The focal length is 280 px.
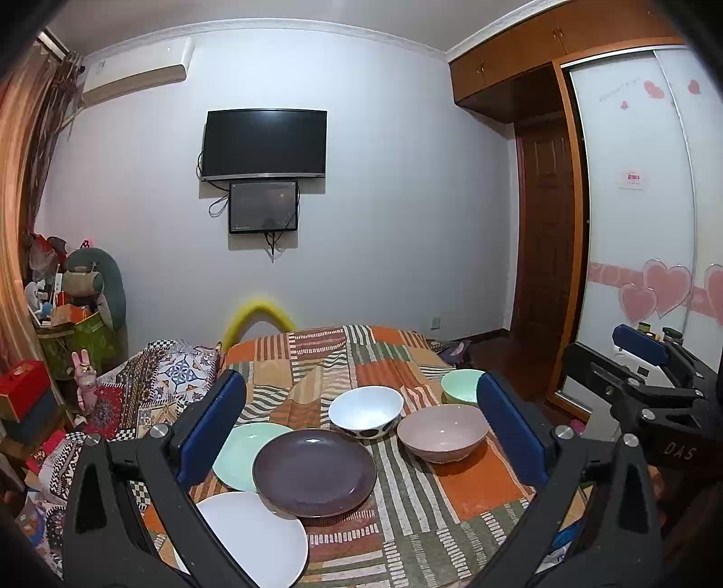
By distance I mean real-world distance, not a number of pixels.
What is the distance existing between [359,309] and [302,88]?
59.80 inches

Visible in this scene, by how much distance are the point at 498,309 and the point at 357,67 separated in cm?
235.0

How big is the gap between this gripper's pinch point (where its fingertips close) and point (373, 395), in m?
0.46

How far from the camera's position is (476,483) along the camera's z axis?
0.32 metres

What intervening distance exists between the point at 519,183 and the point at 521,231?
1.469ft

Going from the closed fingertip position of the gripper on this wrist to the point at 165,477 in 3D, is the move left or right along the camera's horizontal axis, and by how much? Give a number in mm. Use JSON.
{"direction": "left", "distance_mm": 49}

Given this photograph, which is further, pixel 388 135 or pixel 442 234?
pixel 442 234

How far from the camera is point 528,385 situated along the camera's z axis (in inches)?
64.05

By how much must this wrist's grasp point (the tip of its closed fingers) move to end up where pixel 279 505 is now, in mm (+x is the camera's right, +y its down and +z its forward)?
(-115, 259, 158)

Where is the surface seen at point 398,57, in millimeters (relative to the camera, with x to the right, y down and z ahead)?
(273, -1794, 1542)

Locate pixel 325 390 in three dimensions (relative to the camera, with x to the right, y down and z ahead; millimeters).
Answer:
(-92, 244, 658)

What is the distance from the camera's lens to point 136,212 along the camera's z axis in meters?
1.18

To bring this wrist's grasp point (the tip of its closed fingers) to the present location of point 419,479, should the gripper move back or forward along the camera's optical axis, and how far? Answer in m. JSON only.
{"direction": "forward", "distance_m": 0.219}

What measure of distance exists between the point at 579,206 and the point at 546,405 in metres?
1.16

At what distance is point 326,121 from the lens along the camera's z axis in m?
1.44

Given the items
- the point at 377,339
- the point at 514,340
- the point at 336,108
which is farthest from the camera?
the point at 514,340

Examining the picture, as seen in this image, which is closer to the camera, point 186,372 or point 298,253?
point 186,372

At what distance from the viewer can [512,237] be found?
224.4cm

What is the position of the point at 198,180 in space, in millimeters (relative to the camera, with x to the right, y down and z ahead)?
(-945, -642, 1304)

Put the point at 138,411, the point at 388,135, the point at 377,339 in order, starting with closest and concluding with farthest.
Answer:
the point at 138,411 → the point at 377,339 → the point at 388,135

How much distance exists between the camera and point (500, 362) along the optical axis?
1.97m

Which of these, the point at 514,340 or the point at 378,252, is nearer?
the point at 378,252

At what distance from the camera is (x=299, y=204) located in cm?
156.0

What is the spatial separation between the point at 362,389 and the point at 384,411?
0.223 feet

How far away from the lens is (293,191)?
145.9 cm

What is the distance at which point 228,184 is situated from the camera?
4.505ft

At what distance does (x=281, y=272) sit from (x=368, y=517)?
4.807 feet
